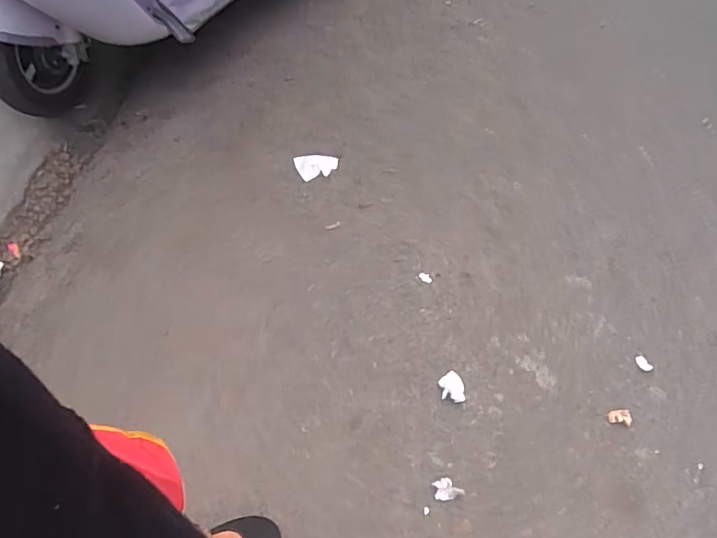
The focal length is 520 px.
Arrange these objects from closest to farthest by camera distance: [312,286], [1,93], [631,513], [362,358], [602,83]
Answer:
[631,513] → [362,358] → [312,286] → [1,93] → [602,83]

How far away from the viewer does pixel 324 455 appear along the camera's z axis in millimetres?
1203

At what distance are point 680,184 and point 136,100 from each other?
70.01 inches

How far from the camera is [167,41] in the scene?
1723mm

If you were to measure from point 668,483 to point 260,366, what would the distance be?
3.258 ft

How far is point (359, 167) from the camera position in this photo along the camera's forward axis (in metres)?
1.83

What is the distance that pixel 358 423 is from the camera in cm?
123.7

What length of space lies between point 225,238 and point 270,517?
2.766 ft

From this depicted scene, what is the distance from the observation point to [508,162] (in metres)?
1.68

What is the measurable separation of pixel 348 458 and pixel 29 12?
5.082 ft

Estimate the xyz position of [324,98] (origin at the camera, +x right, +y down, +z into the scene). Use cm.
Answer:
(-13.0, -65.3, 200.0)

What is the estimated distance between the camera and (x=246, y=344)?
140.2cm

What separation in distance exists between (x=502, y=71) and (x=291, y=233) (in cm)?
103.0

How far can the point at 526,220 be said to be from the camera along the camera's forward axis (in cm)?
152.0

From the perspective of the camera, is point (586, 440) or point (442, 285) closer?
point (586, 440)

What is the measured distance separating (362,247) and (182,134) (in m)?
0.78

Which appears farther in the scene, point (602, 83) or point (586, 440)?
point (602, 83)

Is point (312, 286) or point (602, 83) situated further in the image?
point (602, 83)

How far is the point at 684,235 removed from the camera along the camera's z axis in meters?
1.45

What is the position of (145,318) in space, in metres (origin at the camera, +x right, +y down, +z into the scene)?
(-0.574, 0.134, 1.441)

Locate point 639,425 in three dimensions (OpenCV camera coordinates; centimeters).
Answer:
(65.4, 36.5, 116.5)

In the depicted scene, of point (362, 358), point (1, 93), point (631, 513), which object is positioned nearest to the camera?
point (631, 513)

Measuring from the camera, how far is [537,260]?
142.4 cm
